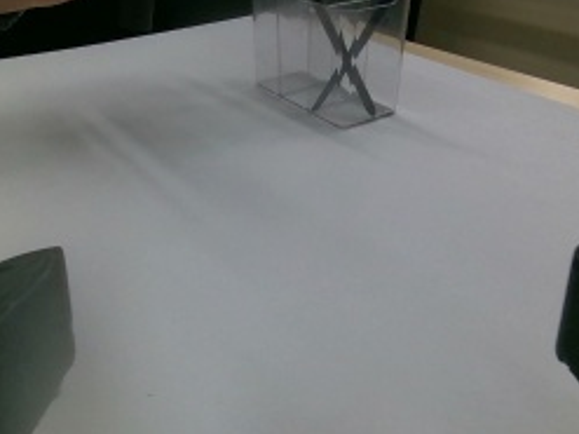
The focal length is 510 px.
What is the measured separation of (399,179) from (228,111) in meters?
0.165

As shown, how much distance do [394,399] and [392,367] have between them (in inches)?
0.63

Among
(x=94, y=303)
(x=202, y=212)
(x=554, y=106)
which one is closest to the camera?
(x=94, y=303)

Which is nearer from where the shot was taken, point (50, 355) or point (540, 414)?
point (50, 355)

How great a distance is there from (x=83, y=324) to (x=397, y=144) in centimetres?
24.5

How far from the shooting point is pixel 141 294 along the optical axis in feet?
0.790

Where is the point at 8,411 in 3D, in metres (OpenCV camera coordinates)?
(-0.038, 0.026, 0.065)

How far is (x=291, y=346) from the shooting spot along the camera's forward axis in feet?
0.706

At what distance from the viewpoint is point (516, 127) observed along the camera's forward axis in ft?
1.284

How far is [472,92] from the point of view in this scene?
1.469 ft

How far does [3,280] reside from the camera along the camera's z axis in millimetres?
73

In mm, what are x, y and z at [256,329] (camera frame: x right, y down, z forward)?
(-15, 50, 223)

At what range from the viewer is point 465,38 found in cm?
163.0

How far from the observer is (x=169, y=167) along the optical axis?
34.3 cm

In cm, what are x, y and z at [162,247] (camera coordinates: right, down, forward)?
(-6.8, 1.7, 27.2)

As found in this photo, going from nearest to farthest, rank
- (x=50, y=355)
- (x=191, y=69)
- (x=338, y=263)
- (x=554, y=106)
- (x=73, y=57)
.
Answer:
(x=50, y=355)
(x=338, y=263)
(x=554, y=106)
(x=191, y=69)
(x=73, y=57)

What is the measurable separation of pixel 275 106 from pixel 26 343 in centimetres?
37.6

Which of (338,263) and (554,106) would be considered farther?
(554,106)

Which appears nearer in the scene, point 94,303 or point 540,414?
point 540,414

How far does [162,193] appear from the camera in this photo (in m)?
0.316

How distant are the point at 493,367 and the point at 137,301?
0.158m

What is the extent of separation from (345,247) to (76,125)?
25.4 cm

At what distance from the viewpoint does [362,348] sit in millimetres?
214
